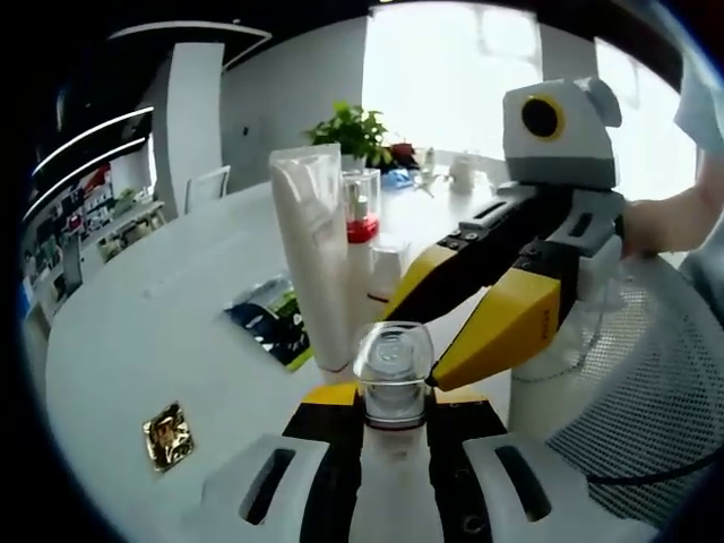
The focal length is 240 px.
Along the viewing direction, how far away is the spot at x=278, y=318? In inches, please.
Approx. 10.2 inches.

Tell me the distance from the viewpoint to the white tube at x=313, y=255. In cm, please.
Approx. 11.8 centimetres.

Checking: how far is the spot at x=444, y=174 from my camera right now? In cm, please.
Approx. 96.4 centimetres.

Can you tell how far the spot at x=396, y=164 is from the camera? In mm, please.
Approx. 1171 millimetres.

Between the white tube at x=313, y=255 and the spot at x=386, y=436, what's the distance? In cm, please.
Approx. 14.5 centimetres.

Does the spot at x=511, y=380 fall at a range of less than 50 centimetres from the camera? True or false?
True.

